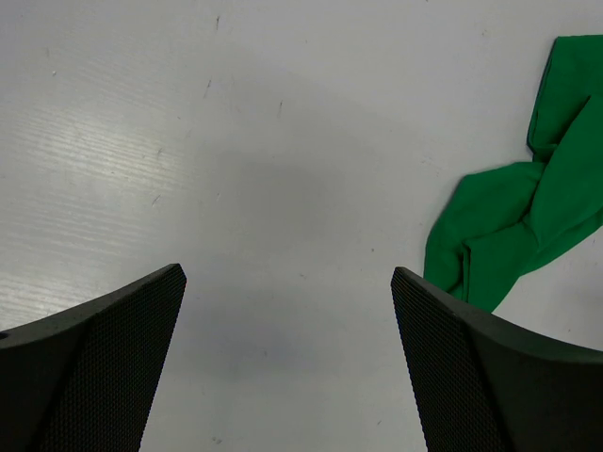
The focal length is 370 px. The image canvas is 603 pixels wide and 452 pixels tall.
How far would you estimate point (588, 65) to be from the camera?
0.436 meters

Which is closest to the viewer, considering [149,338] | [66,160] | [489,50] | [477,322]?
[477,322]

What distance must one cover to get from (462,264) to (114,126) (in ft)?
1.158

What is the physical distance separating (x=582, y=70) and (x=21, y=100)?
573 mm

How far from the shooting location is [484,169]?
0.415 meters

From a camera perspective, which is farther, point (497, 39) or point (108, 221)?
point (497, 39)

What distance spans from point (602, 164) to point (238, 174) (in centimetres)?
42.6

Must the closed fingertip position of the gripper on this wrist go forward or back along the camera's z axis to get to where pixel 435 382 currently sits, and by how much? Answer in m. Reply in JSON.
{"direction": "back", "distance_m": 0.047}

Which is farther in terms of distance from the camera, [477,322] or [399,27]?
[399,27]

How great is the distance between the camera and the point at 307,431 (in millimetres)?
346

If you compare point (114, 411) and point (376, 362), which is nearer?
point (114, 411)

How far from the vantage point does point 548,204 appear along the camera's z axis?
0.416 meters

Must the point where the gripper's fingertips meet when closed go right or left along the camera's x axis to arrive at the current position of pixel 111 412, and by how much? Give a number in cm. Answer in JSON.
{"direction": "left", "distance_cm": 4.3}

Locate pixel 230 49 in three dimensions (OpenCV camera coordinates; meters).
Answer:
(-0.060, -0.153, 0.313)

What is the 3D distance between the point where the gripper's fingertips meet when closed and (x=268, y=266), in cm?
18.2

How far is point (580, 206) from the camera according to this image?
42.9 centimetres

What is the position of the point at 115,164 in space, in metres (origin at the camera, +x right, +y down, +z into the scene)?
(-0.143, -0.050, 0.284)

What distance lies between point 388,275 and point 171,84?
10.44 inches

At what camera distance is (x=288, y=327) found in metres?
0.337

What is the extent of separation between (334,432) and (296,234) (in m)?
0.199

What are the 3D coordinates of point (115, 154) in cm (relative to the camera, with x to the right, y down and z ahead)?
(-14.3, -5.7, 28.4)

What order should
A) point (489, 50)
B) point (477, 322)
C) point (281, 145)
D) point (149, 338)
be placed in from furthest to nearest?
1. point (489, 50)
2. point (281, 145)
3. point (149, 338)
4. point (477, 322)

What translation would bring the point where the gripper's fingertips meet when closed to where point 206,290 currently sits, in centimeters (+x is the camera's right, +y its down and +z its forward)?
(-7.3, 3.5, 16.1)

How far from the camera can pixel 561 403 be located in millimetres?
54

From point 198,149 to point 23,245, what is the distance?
14.6 cm

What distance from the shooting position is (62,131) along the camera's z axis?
0.890ft
